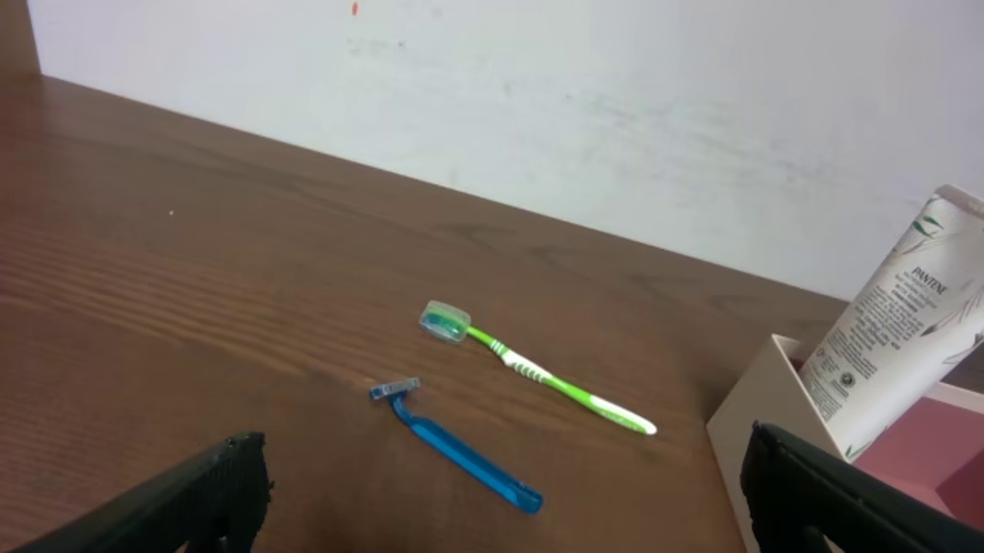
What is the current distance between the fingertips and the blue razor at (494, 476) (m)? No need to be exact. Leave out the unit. 0.20
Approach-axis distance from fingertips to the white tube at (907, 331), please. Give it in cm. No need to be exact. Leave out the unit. 13
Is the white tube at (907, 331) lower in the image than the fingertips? no
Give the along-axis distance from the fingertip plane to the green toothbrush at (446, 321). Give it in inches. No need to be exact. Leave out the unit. 10
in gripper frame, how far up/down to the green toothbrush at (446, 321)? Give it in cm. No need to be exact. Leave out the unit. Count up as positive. -12
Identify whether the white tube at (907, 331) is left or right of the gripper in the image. right
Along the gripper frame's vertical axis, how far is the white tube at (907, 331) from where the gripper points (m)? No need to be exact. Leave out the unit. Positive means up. -0.05
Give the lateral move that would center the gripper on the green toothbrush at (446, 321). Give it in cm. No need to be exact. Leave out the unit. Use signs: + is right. -4
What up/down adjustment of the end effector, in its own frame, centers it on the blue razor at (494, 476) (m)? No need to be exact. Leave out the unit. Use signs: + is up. -0.15
